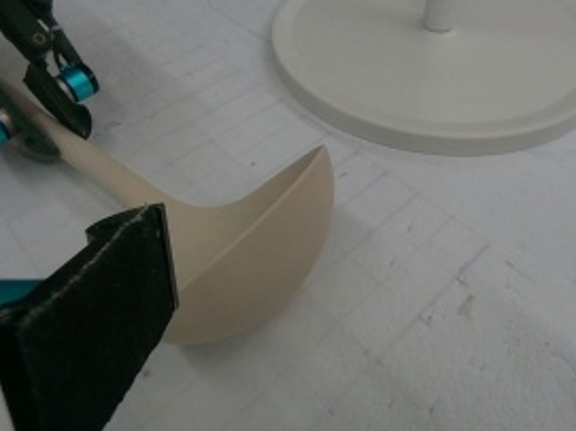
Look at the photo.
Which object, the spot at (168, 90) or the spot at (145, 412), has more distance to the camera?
spot at (168, 90)

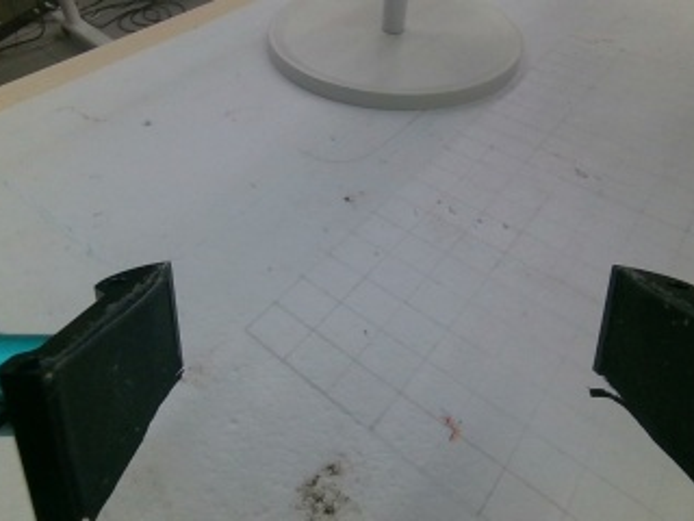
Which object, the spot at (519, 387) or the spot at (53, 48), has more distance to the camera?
spot at (53, 48)

